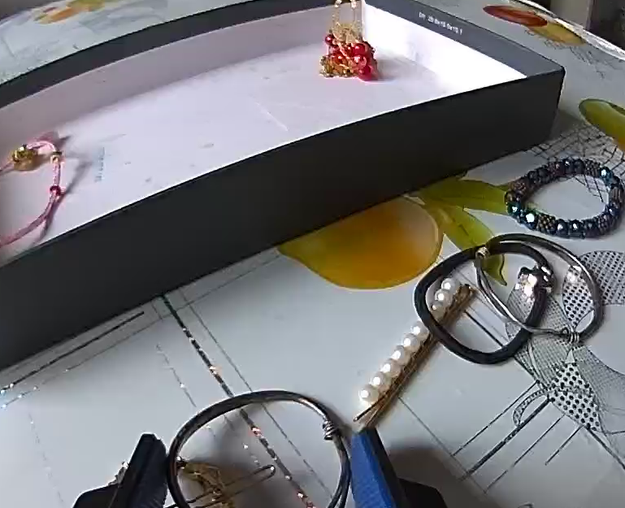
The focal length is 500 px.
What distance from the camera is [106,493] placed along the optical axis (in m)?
0.084

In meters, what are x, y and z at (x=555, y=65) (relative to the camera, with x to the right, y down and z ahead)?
(0.118, -0.094, 0.210)

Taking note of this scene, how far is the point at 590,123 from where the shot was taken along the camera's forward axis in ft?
0.840

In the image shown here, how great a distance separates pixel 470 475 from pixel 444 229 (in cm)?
9.7

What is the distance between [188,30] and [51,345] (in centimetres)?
20.6

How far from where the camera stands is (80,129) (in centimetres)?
25.2

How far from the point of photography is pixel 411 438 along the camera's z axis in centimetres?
12.8

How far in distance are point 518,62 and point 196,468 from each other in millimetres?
236

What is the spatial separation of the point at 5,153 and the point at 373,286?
220mm

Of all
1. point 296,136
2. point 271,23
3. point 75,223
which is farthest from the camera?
point 271,23

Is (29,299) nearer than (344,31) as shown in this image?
Yes

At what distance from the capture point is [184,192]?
0.144 metres

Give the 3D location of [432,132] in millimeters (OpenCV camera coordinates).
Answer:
(47, -47, 186)

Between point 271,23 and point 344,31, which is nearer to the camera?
point 344,31

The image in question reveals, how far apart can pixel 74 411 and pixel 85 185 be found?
116 mm

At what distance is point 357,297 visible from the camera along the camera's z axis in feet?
0.540

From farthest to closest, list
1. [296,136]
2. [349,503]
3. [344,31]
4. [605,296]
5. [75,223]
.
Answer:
[344,31], [296,136], [75,223], [605,296], [349,503]

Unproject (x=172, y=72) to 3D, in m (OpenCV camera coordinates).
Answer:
(-0.081, -0.112, 0.282)

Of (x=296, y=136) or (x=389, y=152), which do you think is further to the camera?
(x=296, y=136)

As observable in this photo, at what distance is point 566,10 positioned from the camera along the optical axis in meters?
2.741

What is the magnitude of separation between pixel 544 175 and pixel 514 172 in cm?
1.4

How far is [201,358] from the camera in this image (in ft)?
0.486

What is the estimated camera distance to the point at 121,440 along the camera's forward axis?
0.128 meters
